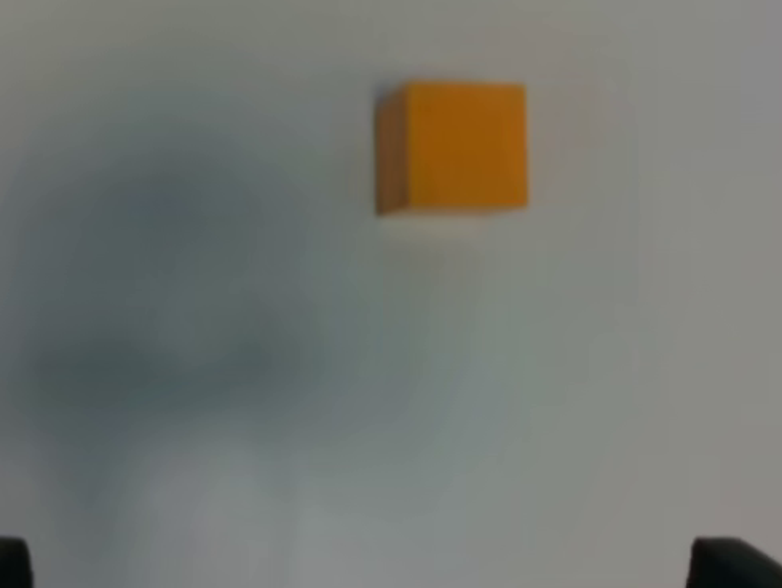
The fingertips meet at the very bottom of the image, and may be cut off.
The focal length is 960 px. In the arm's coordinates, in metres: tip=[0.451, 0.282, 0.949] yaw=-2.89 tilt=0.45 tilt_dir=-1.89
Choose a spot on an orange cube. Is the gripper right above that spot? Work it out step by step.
Orange cube: pixel (450, 139)
Going straight down, the gripper lands at: (196, 408)
Error right in the image ≈ 0.079 m
Error up in the image ≈ 0.086 m
Image right, in the arm's axes = (cos(yaw), sin(yaw)) = (cos(-2.89), sin(-2.89)) = (-0.969, -0.249)
Image up, in the arm's axes = (-sin(yaw), cos(yaw)) = (0.249, -0.969)
Move = error right × image right + error up × image up = 0.079 × (-0.969, -0.249) + 0.086 × (0.249, -0.969) = (-0.055, -0.103) m
Goal = tip + move = (0.451, 0.282) + (-0.055, -0.103) = (0.396, 0.179) m
Distance to move = √((-0.055)² + (-0.103)²) = 0.117 m
Lined up (within 0.02 m)? 0.117 ≥ 0.02, so no
